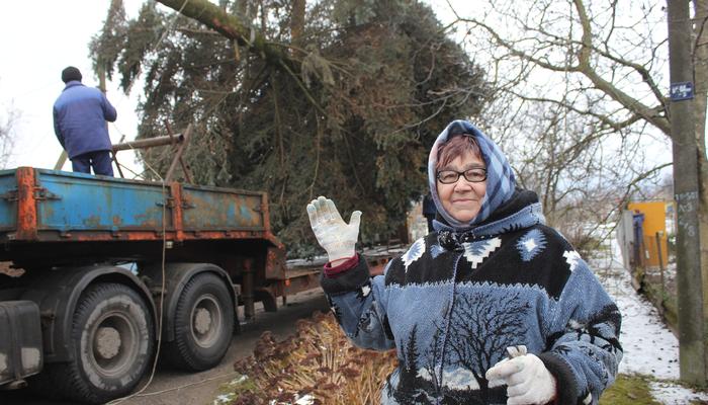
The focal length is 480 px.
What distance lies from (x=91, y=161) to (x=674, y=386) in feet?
19.8

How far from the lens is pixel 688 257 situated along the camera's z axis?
4.26 meters

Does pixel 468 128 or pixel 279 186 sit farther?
pixel 279 186

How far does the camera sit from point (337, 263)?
5.71 ft

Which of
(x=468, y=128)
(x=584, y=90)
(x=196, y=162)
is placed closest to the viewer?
(x=468, y=128)

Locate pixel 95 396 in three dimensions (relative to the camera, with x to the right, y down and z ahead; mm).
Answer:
(-2092, 1568, 3891)

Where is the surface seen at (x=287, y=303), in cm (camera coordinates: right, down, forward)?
(-132, 200, 955)

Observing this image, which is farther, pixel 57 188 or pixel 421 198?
pixel 421 198

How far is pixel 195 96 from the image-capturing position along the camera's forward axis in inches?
368

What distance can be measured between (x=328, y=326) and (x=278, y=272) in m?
2.46

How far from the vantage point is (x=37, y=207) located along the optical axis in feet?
11.6

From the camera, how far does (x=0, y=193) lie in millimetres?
3514

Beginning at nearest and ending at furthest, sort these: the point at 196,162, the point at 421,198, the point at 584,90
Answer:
the point at 584,90 < the point at 196,162 < the point at 421,198

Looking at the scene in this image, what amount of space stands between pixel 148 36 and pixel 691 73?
7774 millimetres

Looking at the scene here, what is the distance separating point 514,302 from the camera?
4.45ft

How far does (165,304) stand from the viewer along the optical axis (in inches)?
189

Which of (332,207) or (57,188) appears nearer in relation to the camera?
(332,207)

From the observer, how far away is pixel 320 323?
4.07 m

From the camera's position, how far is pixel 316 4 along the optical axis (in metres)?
8.74

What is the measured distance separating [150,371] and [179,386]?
70cm

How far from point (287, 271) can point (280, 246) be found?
1.74 feet

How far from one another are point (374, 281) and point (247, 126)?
816 centimetres

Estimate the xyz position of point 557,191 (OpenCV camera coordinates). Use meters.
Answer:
(2.68, -0.14, 6.33)
